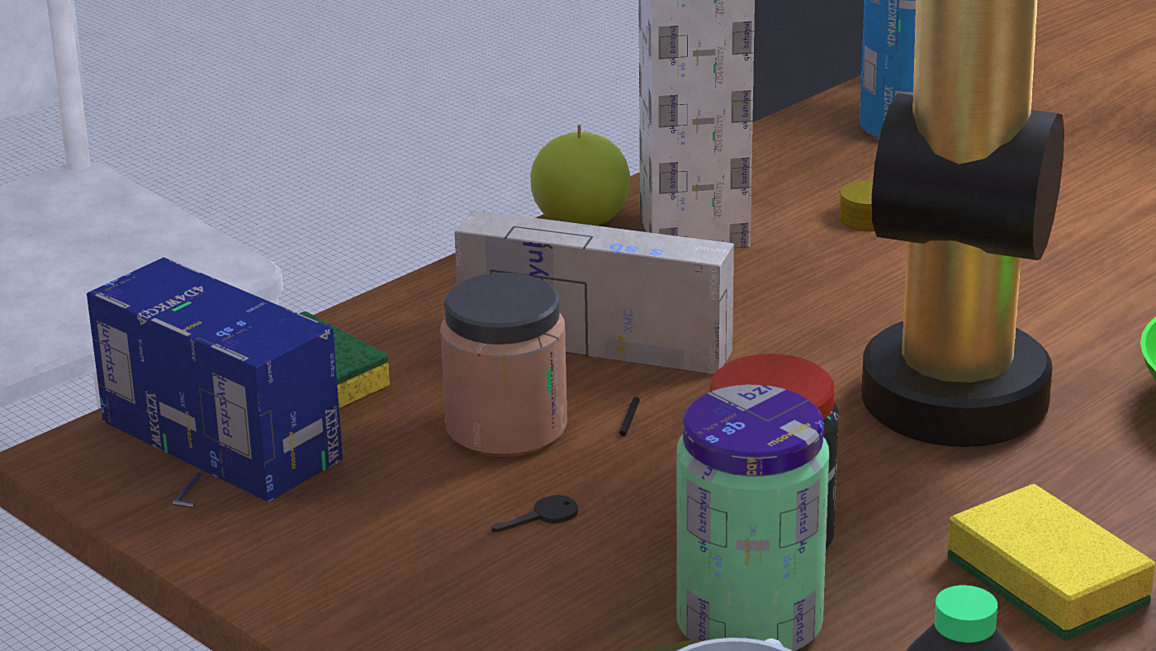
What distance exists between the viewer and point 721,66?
1.743 metres

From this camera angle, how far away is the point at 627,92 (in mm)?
4201

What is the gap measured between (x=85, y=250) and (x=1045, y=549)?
151.1 centimetres

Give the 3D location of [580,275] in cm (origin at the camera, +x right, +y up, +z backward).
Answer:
(0.1, 3.4, -164.3)

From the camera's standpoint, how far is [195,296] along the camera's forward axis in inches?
61.06

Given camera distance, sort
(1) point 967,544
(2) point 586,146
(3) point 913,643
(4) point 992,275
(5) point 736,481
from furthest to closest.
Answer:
1. (2) point 586,146
2. (4) point 992,275
3. (1) point 967,544
4. (5) point 736,481
5. (3) point 913,643

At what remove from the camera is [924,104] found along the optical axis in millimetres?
1486

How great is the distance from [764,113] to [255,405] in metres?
2.403

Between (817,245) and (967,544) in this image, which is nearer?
(967,544)

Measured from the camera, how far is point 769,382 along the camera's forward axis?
4.653 ft

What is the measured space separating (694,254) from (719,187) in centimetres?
17.8

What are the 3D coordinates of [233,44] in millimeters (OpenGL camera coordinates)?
(-625, 509, -4433)

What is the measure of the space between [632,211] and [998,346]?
0.402 metres

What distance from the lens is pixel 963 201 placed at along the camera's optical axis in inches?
58.65

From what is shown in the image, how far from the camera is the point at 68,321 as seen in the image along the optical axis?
2.518 m

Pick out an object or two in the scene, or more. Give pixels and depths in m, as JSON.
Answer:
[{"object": "jar", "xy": [751, 516], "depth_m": 1.308}, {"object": "box", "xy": [616, 286], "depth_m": 1.638}]

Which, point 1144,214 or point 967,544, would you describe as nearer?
point 967,544

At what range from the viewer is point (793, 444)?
4.271 feet
